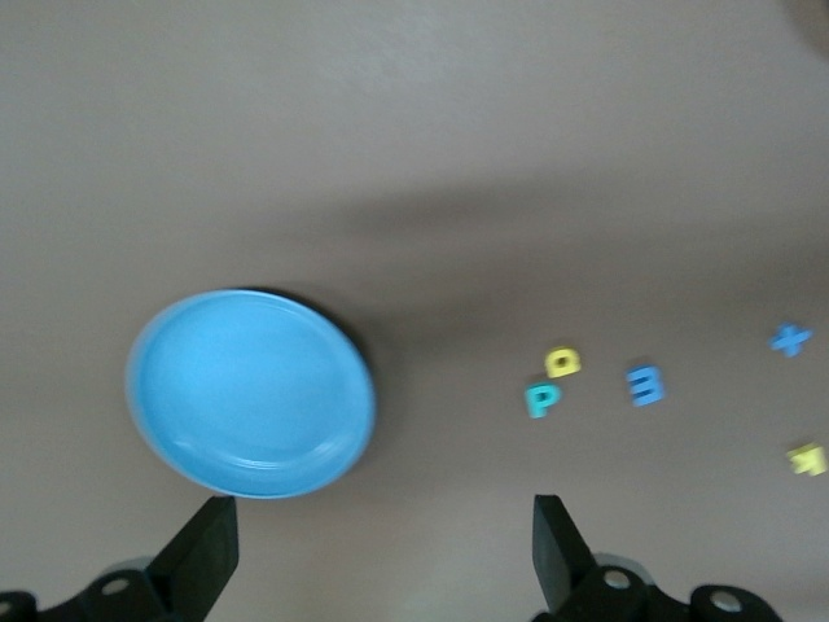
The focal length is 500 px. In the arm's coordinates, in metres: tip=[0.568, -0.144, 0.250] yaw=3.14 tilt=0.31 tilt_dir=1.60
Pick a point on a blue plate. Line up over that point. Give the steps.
Blue plate: pixel (251, 391)
Going straight down, the gripper lands at: (401, 269)
Offset right in the picture ≈ -0.132 m
Offset up in the picture ≈ -0.105 m
Picture right, in the arm's axes = (cos(yaw), sin(yaw)) = (cos(3.14), sin(3.14)) = (-1.000, 0.002)
Picture up, in the arm's axes = (-sin(yaw), cos(yaw)) = (-0.002, -1.000)
Move = offset right × picture right + offset up × picture up = -0.132 × (-1.000, 0.002) + (-0.105) × (-0.002, -1.000) = (0.132, 0.105) m
New position = tip + move = (0.568, -0.144) + (0.132, 0.105) = (0.700, -0.039) m
Distance to move = √(0.132² + 0.105²) = 0.169 m
Lined up before the move (within 0.02 m)? 0.169 ≥ 0.02, so no
